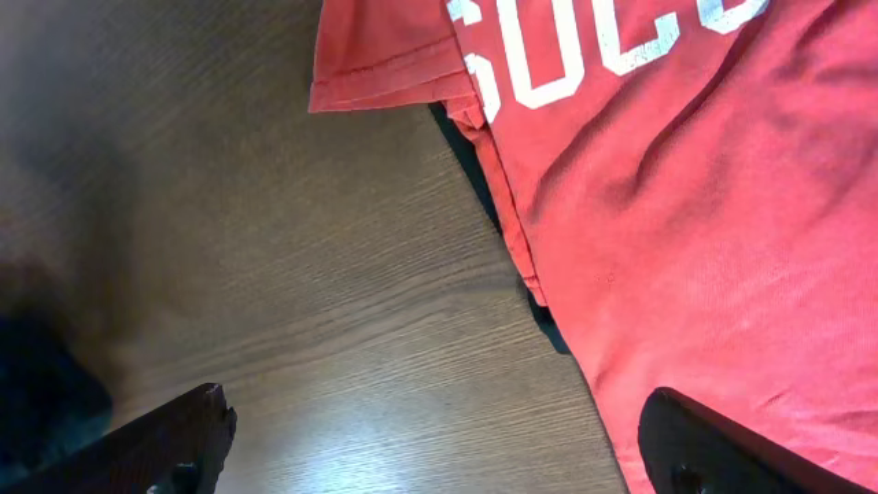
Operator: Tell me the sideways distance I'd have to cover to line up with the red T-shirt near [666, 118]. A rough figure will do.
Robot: Laterally, the red T-shirt lies away from the gripper tips by 9 centimetres right.
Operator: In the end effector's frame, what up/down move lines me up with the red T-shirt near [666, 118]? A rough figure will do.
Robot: In the tool frame, the vertical correction needed to align with the red T-shirt near [666, 118] is 4 centimetres up.
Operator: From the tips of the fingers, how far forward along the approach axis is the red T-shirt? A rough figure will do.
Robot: To be level with the red T-shirt, the gripper must still advance 11 centimetres.
